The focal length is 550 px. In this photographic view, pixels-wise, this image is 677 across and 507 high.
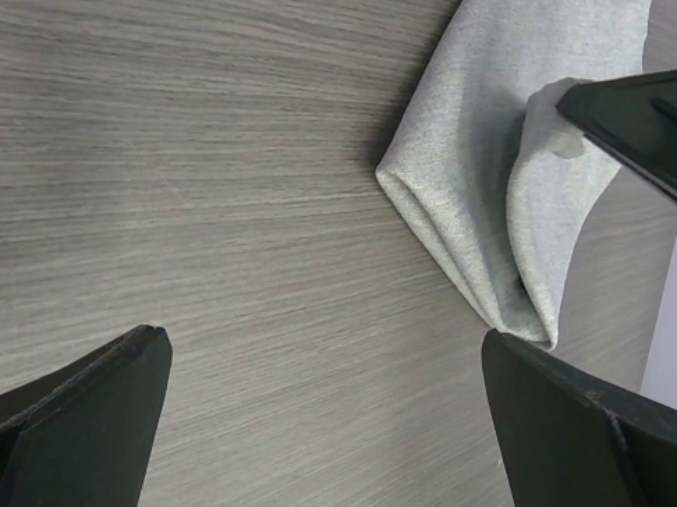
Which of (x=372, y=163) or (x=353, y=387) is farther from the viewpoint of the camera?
(x=353, y=387)

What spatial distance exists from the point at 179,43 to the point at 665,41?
1.584 ft

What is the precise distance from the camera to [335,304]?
28.5 centimetres

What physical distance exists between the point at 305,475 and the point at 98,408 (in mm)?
218

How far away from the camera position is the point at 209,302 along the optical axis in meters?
0.233

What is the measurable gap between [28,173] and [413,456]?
0.294 m

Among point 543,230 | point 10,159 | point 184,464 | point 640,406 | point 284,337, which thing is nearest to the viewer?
point 640,406

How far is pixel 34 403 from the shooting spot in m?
0.089

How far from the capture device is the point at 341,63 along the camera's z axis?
25.5 centimetres

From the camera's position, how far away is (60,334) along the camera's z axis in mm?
193

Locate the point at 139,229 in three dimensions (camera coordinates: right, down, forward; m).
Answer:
(-0.075, -0.009, 0.205)

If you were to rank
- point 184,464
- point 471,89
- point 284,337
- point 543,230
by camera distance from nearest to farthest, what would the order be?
point 184,464, point 284,337, point 471,89, point 543,230

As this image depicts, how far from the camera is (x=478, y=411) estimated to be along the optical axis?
41.6 cm

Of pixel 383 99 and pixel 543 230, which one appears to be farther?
pixel 543 230

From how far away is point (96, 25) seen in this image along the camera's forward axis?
18.1 centimetres

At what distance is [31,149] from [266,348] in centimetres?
13.2

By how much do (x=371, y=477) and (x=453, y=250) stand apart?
0.152 metres

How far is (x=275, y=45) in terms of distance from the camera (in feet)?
0.749

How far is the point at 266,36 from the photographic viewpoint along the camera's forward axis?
225 mm

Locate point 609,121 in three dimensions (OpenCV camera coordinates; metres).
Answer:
(0.116, -0.056, 0.234)

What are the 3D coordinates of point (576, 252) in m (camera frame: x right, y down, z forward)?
(0.204, 0.000, 0.470)

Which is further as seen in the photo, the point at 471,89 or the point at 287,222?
the point at 471,89

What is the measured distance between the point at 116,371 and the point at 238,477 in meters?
0.176
